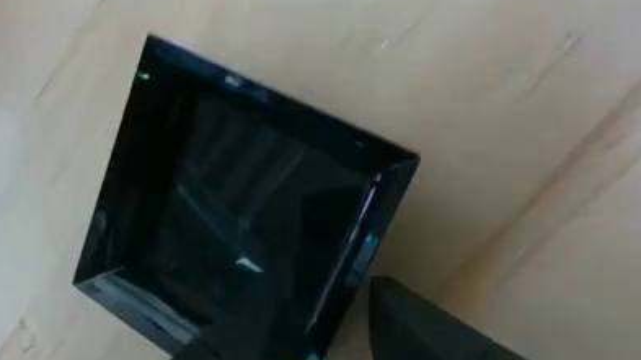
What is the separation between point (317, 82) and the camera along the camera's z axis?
0.12 metres

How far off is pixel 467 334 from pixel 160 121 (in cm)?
7.2

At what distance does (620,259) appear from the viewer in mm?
97

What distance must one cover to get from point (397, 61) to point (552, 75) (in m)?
0.03

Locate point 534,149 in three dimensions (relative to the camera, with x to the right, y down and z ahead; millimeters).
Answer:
(39, -6, 101)

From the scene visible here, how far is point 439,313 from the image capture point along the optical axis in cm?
8.7

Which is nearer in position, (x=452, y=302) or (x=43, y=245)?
(x=452, y=302)

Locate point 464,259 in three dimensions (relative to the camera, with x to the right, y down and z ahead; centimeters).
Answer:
(2.8, 1.6, 10.6)

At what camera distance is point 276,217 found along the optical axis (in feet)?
0.35

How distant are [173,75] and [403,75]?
0.05 meters

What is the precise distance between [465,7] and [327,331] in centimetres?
6.6

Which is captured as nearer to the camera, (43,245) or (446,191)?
(446,191)

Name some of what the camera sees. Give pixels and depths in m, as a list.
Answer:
- square plate (242, 285): 0.110 m
- wooden table (604, 103): 0.096 m

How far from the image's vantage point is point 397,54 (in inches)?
4.27

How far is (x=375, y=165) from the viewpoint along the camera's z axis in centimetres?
9.9

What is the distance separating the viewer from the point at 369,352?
0.374 feet

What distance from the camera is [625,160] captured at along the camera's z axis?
0.314 feet
